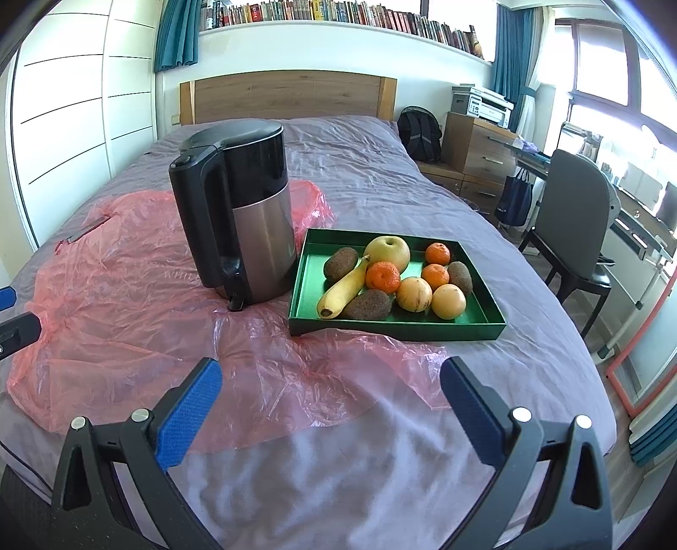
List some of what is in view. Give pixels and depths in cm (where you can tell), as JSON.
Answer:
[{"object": "grey chair", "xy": [579, 224]}, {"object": "green tray", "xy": [309, 274], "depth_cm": 40.5}, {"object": "yellow apple", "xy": [389, 251], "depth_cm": 37.7}, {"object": "banana", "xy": [345, 288], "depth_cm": 34.2}]

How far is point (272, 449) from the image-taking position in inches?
7.79

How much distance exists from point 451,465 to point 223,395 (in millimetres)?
236

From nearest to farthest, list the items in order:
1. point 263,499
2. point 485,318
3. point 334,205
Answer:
1. point 263,499
2. point 485,318
3. point 334,205

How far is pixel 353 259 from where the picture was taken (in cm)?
39.5

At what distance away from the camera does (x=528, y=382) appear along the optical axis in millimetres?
241

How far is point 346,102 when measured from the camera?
1.470 meters

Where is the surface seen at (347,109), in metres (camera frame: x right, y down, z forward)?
(0.115, -1.186, 1.503)

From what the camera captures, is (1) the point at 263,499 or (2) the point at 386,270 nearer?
(1) the point at 263,499

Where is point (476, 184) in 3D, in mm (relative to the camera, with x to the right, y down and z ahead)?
(1021, -691, 1532)

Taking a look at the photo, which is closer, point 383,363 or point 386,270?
point 383,363

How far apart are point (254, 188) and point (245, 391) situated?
0.701 ft

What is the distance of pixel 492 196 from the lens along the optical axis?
1.577 metres

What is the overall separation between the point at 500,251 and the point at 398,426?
1.600 ft

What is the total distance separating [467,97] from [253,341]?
1.950 m

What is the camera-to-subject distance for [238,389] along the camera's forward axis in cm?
23.8

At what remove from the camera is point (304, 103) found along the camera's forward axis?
1461mm

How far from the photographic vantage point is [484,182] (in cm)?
152.3
